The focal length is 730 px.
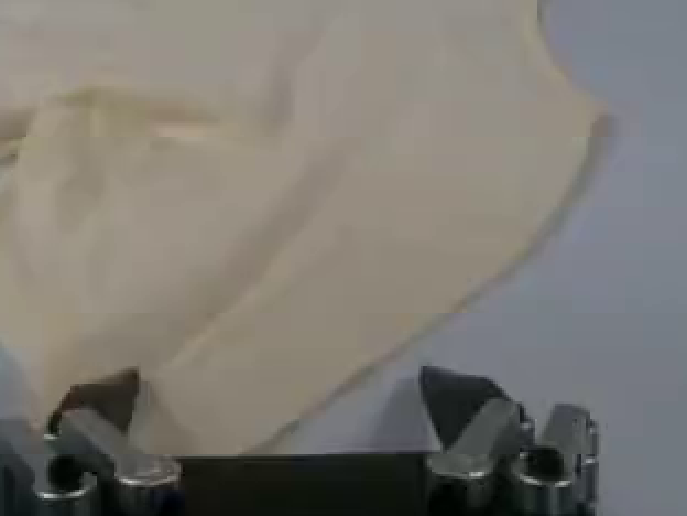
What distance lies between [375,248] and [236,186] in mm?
59

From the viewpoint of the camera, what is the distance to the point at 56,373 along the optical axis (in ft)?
0.671

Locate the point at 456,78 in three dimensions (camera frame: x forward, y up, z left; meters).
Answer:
(0.348, 0.084, -0.052)

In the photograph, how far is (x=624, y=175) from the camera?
0.304 metres

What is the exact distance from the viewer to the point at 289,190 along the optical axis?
27.4cm

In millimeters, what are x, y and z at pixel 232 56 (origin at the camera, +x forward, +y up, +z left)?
(345, 97, 54)

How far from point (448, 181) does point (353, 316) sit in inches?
3.24

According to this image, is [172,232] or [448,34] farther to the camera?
[448,34]

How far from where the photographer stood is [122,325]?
8.62 inches

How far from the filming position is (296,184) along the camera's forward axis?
10.94 inches

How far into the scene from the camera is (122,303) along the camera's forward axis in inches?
8.85

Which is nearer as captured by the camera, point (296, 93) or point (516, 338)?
point (516, 338)

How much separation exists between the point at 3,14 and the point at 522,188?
27.3 cm

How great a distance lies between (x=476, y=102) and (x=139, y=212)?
162mm

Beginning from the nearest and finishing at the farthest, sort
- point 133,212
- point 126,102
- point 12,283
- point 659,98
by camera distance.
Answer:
point 12,283 → point 133,212 → point 126,102 → point 659,98

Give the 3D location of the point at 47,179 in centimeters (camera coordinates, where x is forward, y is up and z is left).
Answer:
(26.4, 2.9, 11.2)

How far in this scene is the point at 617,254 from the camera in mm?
269

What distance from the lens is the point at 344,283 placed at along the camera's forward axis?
9.57 inches

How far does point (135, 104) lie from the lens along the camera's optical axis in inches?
11.97

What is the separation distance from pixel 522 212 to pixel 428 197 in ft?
0.115

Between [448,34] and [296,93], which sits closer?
[296,93]

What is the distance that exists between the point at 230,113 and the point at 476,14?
16.5cm

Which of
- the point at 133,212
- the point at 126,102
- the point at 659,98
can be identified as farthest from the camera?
the point at 659,98
